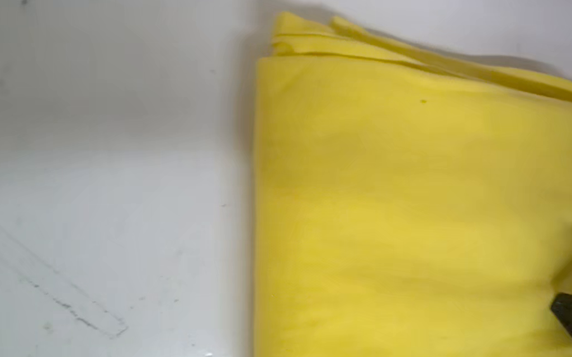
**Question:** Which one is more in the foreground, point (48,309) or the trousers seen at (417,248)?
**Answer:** Closer: point (48,309)

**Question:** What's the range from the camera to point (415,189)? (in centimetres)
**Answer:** That's 24.4 centimeters.

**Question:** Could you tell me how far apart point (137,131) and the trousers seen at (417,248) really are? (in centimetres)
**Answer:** Estimated: 18.7 centimeters.

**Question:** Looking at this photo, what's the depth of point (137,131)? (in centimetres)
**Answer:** 22.0 centimeters or so.

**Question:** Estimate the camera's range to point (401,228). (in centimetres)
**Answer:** Around 24.0 centimeters.

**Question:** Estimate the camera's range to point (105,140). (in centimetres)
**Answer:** Roughly 21.4 centimeters.

